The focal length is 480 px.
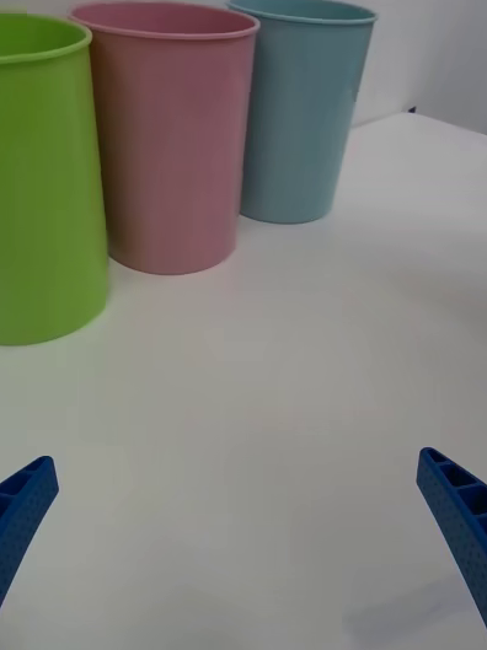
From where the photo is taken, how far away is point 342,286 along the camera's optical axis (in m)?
0.51

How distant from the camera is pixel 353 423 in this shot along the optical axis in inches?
14.28

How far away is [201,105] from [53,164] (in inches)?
5.40

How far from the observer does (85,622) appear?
246 mm

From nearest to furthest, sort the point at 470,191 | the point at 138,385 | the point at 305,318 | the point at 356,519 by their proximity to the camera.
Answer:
the point at 356,519 → the point at 138,385 → the point at 305,318 → the point at 470,191

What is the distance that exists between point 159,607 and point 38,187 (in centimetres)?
27.9

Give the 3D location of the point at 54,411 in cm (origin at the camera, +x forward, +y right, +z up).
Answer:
(36.0, -14.1, -6.4)

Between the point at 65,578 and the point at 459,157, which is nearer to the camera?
the point at 65,578

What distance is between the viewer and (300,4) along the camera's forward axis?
57.7 cm

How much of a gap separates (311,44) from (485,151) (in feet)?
1.79

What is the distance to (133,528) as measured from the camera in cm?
28.9

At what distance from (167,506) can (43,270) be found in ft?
0.67

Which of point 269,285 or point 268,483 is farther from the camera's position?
point 269,285

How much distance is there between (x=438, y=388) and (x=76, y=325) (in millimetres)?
313

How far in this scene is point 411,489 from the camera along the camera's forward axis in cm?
32.0

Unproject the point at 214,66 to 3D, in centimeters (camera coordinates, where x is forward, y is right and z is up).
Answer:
(38.7, -2.3, 20.7)

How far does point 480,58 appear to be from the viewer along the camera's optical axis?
1.15 m

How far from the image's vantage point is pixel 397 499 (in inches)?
12.34

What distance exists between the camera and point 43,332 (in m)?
0.41

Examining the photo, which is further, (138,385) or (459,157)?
(459,157)

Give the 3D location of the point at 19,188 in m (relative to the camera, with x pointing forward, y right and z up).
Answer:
(0.329, -0.154, 0.094)

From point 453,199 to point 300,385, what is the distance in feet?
1.52

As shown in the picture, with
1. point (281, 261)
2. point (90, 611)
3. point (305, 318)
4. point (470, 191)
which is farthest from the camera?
point (470, 191)
